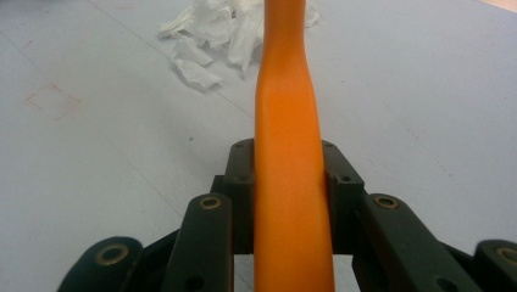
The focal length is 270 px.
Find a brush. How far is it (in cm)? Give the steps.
Location: (287, 151)
Edge pixels: (254, 146), (321, 146)
Span in the image = 321 - 254 = 67 px
Actual span ≈ 2.2 cm
Distance = focal length × actual span / span in the image = 270 × 2.2 / 67 = 8.9 cm
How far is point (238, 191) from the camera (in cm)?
7.7
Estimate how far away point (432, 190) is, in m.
0.184
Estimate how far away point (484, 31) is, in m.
0.274
